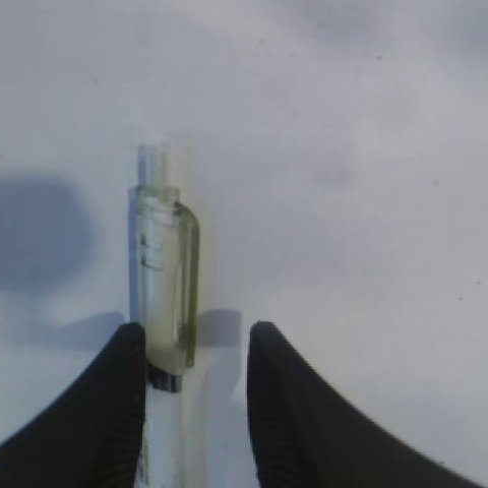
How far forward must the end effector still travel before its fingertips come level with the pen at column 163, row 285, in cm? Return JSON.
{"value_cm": 0.7}
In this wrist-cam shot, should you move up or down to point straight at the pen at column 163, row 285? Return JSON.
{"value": "up"}
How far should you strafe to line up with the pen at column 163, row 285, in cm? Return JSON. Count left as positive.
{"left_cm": 0.8}
